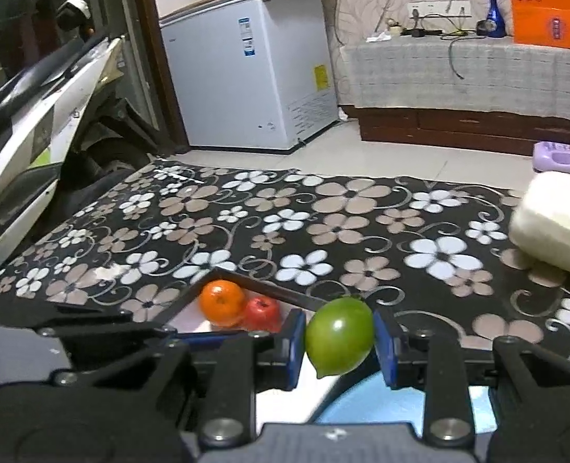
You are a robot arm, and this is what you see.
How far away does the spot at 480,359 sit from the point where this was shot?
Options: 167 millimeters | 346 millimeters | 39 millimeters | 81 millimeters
81 millimeters

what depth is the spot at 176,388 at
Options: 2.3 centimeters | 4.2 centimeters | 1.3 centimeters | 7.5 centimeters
7.5 centimeters

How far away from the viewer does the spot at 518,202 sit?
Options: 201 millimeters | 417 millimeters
417 millimeters

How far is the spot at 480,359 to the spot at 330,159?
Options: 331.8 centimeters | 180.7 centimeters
180.7 centimeters

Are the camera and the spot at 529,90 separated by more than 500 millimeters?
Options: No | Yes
Yes

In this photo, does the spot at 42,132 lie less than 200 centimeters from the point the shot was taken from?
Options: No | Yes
Yes

